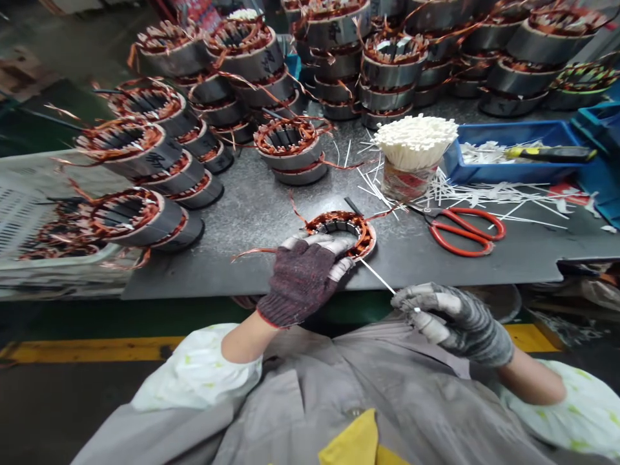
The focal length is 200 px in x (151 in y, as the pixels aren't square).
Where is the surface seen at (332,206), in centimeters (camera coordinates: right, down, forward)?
(4.6, -6.9, 40.6)

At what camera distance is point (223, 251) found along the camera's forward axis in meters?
0.40

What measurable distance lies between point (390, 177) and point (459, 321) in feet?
0.92

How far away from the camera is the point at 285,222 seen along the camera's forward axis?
0.41 m

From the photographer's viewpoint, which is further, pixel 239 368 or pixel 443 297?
pixel 239 368

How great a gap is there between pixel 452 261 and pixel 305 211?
286mm

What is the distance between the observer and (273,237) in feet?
1.30

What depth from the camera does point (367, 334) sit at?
1.378 feet

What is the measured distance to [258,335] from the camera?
0.24 m

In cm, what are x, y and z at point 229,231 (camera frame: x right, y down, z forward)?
(-15.6, -0.3, 42.4)

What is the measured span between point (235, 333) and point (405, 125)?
1.396 feet

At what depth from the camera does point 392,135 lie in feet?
0.88

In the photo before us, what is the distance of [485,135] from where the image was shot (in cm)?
38.4

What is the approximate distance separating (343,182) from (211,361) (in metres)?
0.42

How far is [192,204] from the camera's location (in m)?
0.44

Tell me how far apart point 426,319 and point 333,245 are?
0.14 metres

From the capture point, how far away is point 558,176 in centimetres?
32.2

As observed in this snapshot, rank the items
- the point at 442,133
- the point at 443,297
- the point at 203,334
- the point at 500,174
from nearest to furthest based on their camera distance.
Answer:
the point at 443,297 < the point at 442,133 < the point at 203,334 < the point at 500,174

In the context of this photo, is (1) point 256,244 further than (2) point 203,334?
Yes

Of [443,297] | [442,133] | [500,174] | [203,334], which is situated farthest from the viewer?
[500,174]

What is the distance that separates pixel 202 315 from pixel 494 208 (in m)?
1.60

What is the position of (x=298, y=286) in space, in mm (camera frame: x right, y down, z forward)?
(-12, 82, 236)
